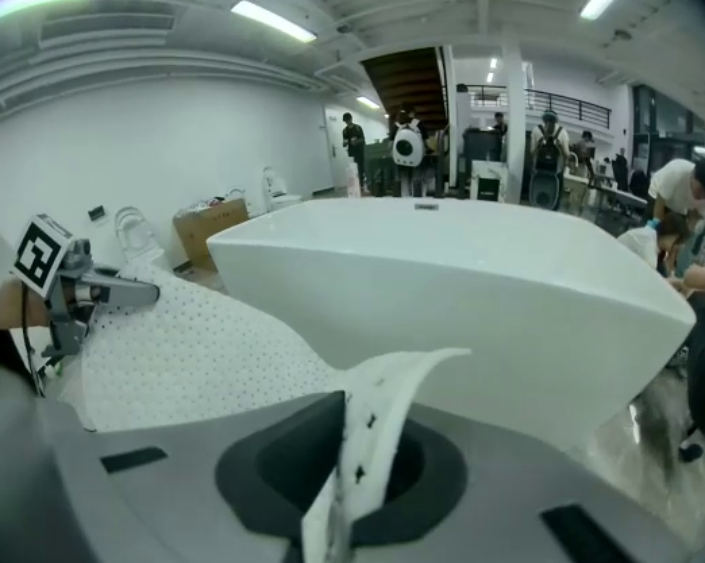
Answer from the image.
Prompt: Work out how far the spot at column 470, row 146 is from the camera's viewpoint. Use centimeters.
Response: 241.6cm or so.

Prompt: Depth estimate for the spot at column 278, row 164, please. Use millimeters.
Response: 3143mm.

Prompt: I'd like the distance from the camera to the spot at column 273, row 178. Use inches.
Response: Roughly 118.2in.

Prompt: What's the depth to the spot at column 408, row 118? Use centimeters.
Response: Maybe 184.8cm.

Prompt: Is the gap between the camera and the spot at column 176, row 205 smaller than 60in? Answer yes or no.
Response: No

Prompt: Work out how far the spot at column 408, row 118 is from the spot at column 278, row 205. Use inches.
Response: The distance is about 84.7in.

